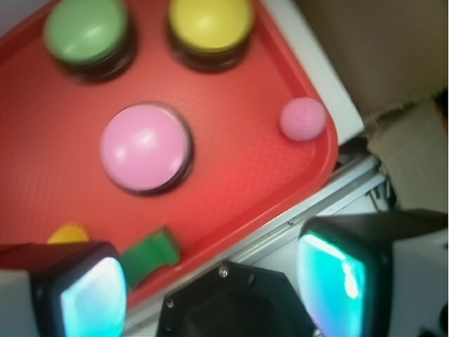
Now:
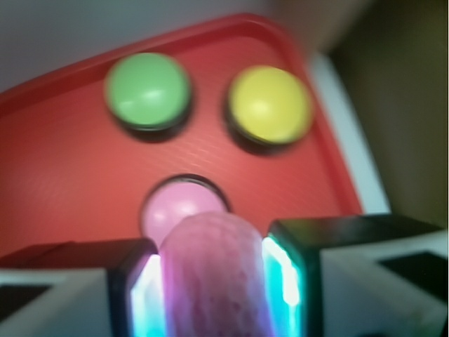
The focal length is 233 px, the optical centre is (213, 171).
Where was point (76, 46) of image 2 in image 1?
[16, 9]
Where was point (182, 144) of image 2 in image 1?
[134, 78]
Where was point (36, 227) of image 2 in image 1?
[11, 192]
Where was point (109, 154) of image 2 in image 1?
[64, 104]
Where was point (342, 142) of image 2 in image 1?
[298, 48]
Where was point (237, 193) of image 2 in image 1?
[200, 116]
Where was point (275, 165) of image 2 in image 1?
[233, 81]
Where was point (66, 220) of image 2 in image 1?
[37, 177]
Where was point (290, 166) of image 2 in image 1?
[248, 80]
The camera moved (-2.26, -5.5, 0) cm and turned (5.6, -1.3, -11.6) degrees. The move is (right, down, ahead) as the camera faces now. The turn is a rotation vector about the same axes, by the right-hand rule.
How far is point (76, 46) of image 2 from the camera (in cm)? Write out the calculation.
Match in image 1: (16, 9)
Lens distortion: too large to triangulate
Depth ≈ 22.7 cm
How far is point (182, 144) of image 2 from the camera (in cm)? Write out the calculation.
Match in image 1: (134, 78)
Lens distortion: small
Corrected for the turn = (134, 78) rotated by (-5.6, 1.3, 11.6) degrees = (160, 91)
Shift in y = 91 − 144 = -53 px
Pixels from centre = 91 − 171 = -80 px
Depth = (focal length × move down − pixels from centre × move ahead) ÷ shift = (233 × (-5.5) − (-80) × 0) ÷ (-53) = (-1281.5 − 0) ÷ (-53) = -1281.5 ÷ (-53) = 24.2 cm
